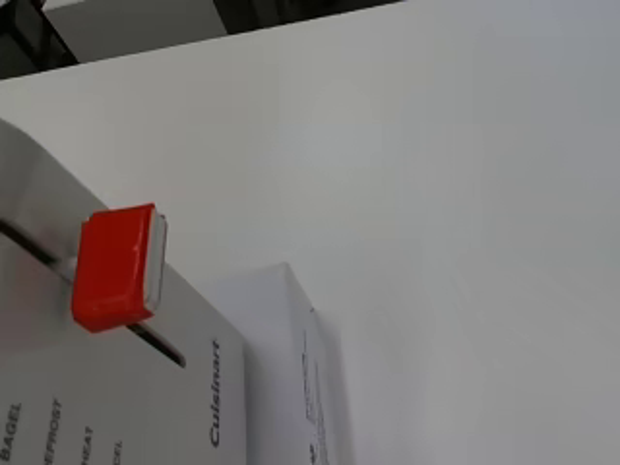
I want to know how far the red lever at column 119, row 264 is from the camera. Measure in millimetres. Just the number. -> 154
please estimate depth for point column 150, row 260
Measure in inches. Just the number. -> 6.1
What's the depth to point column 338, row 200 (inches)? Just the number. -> 16.0
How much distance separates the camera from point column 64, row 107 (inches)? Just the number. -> 21.8
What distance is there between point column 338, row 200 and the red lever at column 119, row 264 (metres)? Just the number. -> 0.264
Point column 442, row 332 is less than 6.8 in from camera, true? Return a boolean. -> False
